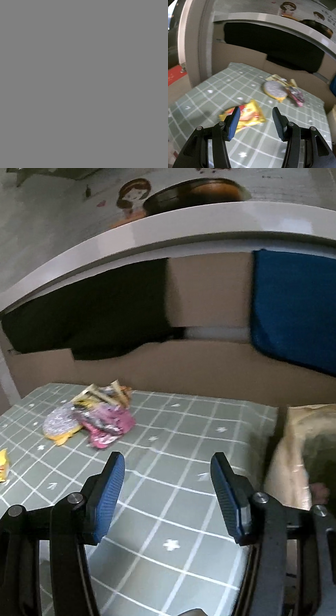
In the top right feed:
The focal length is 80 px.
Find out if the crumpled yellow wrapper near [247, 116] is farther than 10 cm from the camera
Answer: Yes
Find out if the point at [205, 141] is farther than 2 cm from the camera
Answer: Yes
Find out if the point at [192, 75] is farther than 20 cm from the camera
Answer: Yes
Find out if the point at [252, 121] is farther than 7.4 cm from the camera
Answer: Yes
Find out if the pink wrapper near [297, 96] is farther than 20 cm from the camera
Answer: Yes
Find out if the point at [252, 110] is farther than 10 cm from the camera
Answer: Yes
